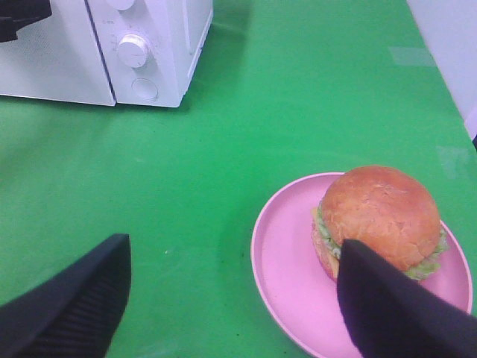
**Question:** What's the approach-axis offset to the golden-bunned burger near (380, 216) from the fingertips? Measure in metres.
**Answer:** Estimated 0.173m.

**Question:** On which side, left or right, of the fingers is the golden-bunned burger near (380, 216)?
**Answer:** For the golden-bunned burger near (380, 216), it's right.

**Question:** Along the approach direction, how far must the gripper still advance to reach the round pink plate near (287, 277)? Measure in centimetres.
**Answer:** 20.7cm more.

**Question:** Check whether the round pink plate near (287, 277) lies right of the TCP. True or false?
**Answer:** true

